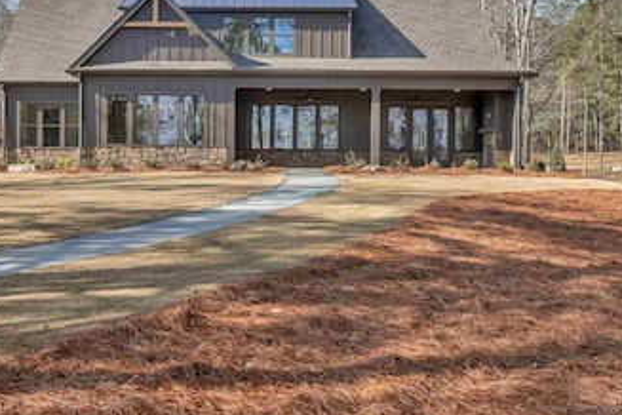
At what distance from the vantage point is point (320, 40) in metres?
19.7

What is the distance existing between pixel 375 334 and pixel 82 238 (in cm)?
461

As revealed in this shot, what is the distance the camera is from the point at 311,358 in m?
3.90

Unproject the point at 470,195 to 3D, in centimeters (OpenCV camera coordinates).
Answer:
(296, -25, 1184)

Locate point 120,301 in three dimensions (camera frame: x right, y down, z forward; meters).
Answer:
(-1.49, 0.73, 4.74)

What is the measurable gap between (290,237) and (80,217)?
3.50 m

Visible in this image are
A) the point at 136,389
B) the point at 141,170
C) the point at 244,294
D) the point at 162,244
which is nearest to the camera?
the point at 136,389

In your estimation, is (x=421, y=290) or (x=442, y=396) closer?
(x=442, y=396)

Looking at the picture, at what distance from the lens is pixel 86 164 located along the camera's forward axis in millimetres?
18059

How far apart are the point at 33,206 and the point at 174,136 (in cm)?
868

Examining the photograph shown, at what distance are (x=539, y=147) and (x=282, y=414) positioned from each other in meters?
50.7

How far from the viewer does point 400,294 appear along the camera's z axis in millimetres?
5343

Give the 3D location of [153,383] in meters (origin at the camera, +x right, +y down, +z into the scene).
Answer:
(-0.88, 0.96, 3.38)

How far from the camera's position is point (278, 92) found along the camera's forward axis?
2041cm

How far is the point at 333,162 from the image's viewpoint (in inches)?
816

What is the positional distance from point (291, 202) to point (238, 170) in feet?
23.9

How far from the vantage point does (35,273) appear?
568 cm

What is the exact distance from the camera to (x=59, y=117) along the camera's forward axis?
1922cm

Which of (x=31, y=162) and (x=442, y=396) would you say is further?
(x=31, y=162)

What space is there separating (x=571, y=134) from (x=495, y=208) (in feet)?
132

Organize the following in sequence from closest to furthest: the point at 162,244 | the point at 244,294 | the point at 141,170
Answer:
the point at 244,294 < the point at 162,244 < the point at 141,170

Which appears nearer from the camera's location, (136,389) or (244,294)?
(136,389)

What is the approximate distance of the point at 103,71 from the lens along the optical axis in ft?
58.3
